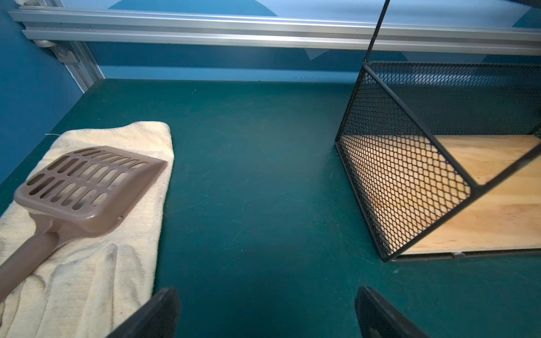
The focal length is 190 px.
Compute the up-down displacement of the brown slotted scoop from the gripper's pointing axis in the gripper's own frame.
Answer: 0.3cm up.
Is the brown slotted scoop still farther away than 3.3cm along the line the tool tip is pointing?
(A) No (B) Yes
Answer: B
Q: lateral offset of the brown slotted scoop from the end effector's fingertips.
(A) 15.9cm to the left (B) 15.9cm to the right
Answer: A
